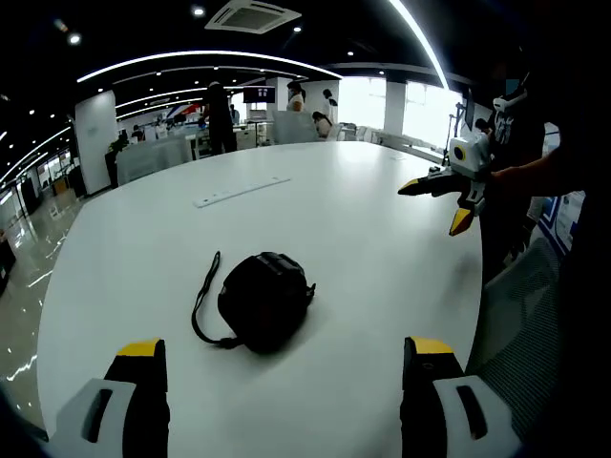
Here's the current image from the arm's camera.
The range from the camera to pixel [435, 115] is 126.3 in.
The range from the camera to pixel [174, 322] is 7.9 in.
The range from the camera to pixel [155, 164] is 37.4 in.
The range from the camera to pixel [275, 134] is 59.4 in.
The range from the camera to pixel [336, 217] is 16.2 in.
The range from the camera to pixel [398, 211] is 17.8 in.
